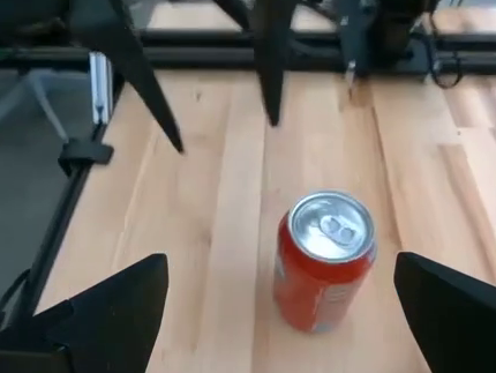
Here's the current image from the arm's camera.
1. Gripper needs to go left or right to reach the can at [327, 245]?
Right.
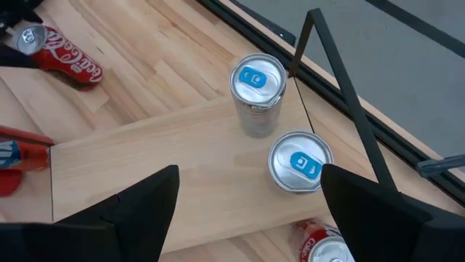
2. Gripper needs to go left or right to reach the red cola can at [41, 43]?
Left.
